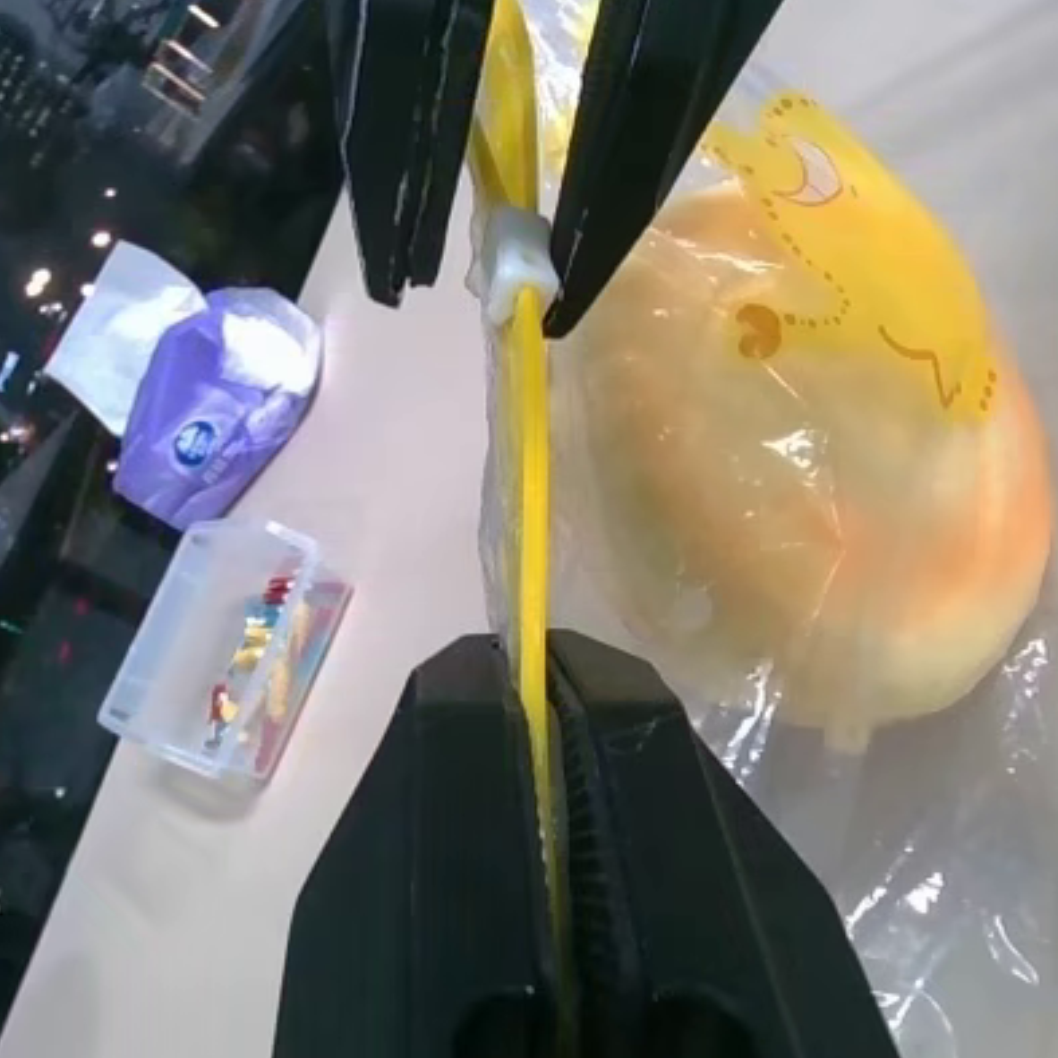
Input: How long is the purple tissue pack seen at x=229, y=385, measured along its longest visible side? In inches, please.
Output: 5.2 in.
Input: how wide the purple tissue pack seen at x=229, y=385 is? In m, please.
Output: 0.080 m.
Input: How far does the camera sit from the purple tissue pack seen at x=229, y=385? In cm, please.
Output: 53.3 cm.
